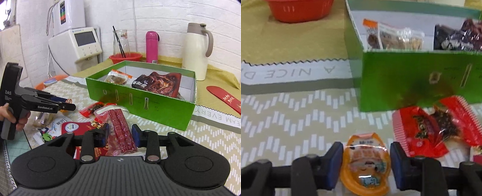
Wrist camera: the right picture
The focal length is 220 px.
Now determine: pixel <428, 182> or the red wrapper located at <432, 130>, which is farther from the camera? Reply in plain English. The red wrapper located at <432, 130> is the more distant one.
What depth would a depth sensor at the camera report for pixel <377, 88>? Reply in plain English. It's 213 millimetres away.
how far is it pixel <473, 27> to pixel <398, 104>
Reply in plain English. Roughly 163 millimetres in a straight line.
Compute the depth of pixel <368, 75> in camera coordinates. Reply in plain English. 202 millimetres, roughly.
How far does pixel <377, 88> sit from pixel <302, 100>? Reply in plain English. Roughly 85 millimetres in a straight line.
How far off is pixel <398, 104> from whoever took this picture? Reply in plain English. It's roughly 228 millimetres from the lens.
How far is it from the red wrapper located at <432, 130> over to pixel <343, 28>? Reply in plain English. approx 288 millimetres
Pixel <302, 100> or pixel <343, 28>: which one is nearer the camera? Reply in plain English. Pixel <302, 100> is closer.
